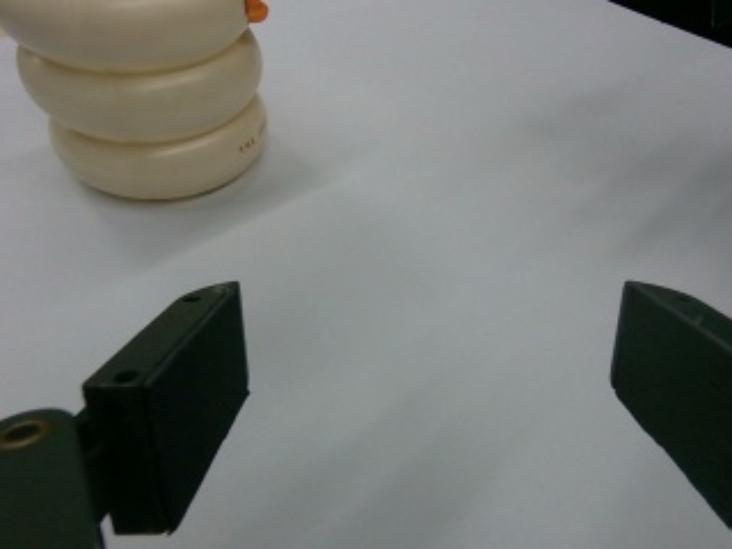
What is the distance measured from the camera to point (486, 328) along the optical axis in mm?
212

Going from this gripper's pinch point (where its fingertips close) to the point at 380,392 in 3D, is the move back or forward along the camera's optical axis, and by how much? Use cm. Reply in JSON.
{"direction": "forward", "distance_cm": 7.5}

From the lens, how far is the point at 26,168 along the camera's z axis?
258mm

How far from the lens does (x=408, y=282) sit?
0.226m

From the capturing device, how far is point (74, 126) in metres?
0.217

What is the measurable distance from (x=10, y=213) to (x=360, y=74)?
23.0 cm

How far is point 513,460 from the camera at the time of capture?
0.568 feet

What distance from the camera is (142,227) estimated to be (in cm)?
23.7

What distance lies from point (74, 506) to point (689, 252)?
0.286 meters

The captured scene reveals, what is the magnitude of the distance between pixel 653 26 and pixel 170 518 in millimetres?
560

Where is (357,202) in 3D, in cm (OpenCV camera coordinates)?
(-0.4, -3.8, 26.0)

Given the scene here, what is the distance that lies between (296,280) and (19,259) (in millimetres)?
117

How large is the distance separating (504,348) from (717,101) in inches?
12.18

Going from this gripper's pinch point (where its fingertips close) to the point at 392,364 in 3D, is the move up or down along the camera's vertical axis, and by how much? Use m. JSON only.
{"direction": "down", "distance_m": 0.028}

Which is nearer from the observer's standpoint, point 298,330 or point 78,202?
point 298,330

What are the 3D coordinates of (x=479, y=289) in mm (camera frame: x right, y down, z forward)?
(52, 7, 226)

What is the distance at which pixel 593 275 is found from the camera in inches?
9.34

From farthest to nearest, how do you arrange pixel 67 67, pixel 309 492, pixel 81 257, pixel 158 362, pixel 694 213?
pixel 694 213, pixel 81 257, pixel 67 67, pixel 309 492, pixel 158 362

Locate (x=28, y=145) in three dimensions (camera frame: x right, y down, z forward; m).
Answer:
(-0.179, -0.069, 0.272)

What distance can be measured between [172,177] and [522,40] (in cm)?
32.8

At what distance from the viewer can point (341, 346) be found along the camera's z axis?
0.200m

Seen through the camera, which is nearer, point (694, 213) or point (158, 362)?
point (158, 362)

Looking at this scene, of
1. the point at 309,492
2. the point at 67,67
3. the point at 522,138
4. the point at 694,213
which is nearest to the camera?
the point at 309,492

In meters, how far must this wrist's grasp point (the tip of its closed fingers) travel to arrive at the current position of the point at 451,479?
0.084

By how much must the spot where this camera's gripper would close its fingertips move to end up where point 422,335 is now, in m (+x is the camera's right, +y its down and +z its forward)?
(0.008, 0.018, 0.094)

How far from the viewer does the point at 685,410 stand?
78mm

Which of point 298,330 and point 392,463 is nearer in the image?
point 392,463
